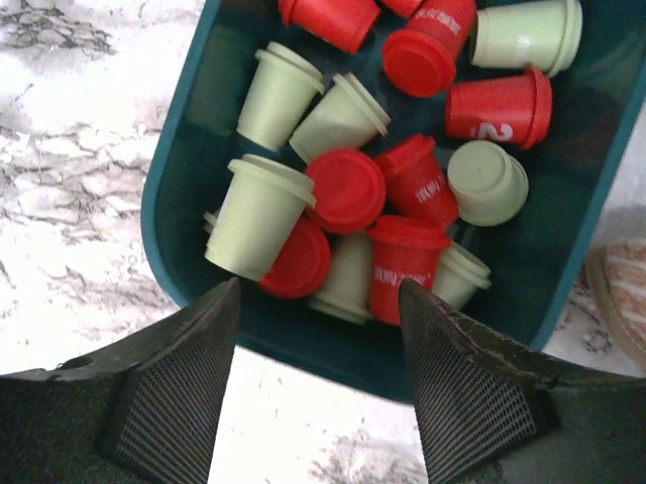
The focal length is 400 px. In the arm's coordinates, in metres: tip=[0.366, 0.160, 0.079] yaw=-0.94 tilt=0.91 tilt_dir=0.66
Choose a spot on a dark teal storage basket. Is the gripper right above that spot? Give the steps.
Dark teal storage basket: pixel (535, 252)
Going straight down, the gripper lands at: (314, 287)
Gap right in the image ≈ 0.094 m
Gap up in the image ≈ 0.015 m
Image right, in the arm's axes = (cos(yaw), sin(yaw)) = (cos(-0.94), sin(-0.94)) = (0.590, -0.808)
Image up, in the arm's axes = (-sin(yaw), cos(yaw)) = (0.808, 0.590)
Move = gap right × image right + gap up × image up = 0.094 × (0.590, -0.808) + 0.015 × (0.808, 0.590) = (0.068, -0.067) m
Goal = tip + move = (0.366, 0.160) + (0.068, -0.067) = (0.434, 0.093) m
Distance to move = √(0.068² + (-0.067)²) = 0.095 m
Lined up (within 0.02 m)? 0.095 ≥ 0.02, so no
